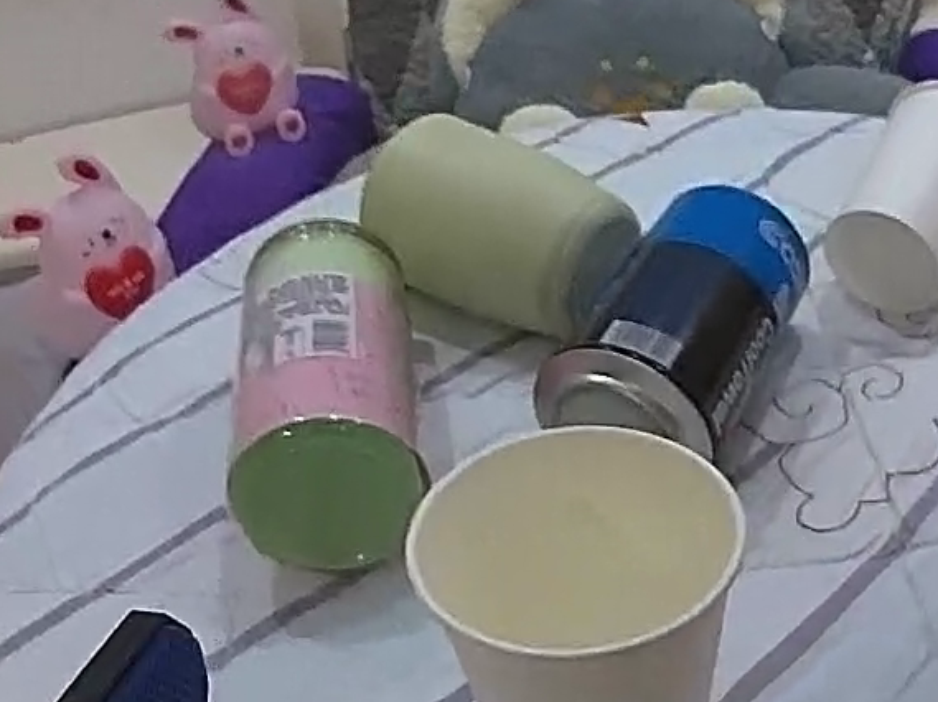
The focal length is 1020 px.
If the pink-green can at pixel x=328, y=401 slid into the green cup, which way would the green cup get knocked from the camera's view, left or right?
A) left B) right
B)
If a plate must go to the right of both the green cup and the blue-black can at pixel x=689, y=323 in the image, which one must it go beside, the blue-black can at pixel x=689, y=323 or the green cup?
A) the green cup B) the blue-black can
B)
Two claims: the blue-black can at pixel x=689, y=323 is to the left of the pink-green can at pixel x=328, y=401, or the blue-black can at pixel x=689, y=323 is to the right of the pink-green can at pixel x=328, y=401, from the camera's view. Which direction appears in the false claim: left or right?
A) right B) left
B)
